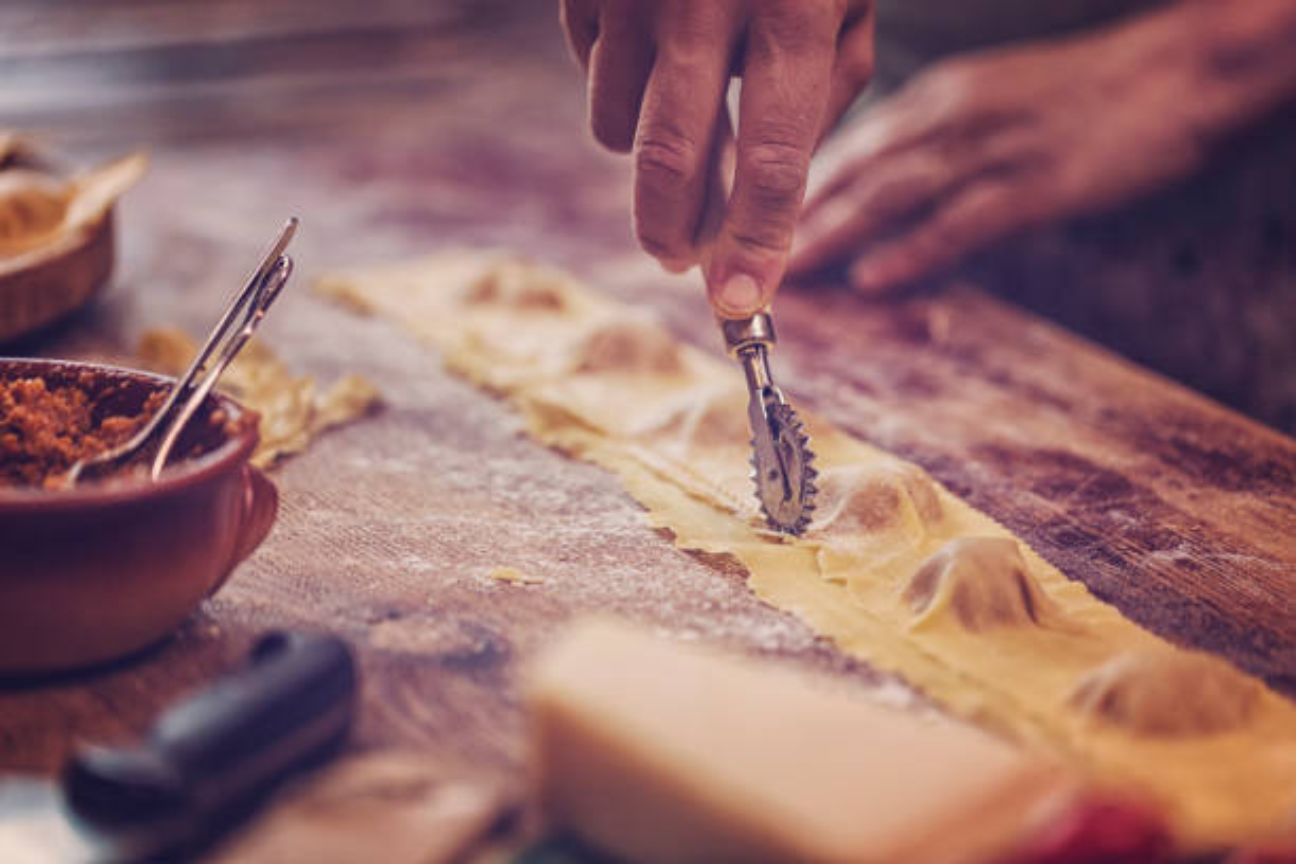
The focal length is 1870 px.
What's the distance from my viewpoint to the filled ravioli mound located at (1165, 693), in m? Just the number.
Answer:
0.479
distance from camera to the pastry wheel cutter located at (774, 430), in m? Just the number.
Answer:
0.564
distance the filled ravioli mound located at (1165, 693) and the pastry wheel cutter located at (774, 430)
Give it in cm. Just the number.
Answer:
14.4
